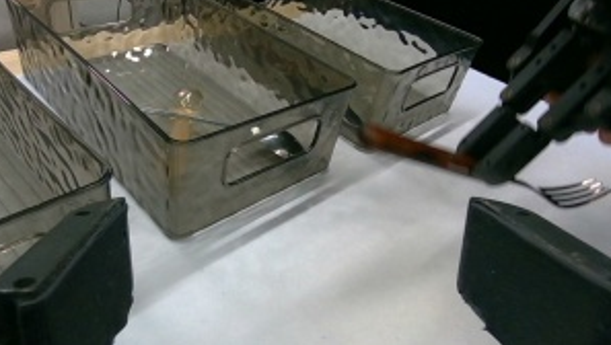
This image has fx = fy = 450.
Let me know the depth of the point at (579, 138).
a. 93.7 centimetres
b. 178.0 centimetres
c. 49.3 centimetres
c
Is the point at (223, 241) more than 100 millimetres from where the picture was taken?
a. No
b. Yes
b
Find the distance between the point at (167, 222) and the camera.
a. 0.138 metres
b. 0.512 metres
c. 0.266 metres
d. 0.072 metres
c
